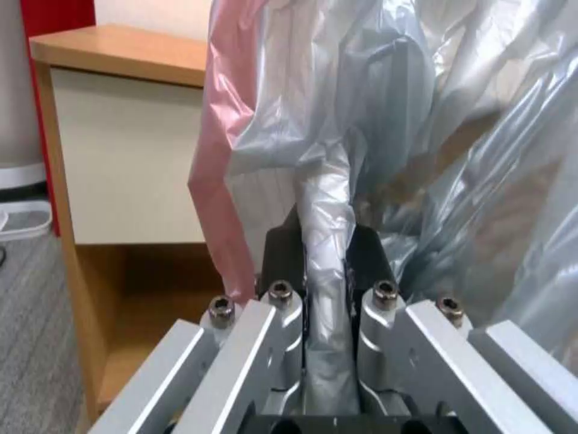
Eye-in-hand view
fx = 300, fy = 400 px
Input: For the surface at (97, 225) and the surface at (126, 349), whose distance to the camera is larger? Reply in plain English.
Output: Farther: the surface at (126, 349)
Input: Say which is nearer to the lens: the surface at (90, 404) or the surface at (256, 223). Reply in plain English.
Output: Closer: the surface at (256, 223)
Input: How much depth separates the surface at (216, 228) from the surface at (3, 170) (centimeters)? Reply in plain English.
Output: Just about 63.7 cm.
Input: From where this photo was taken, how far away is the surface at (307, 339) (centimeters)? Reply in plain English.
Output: Somewhere near 10.2 cm.
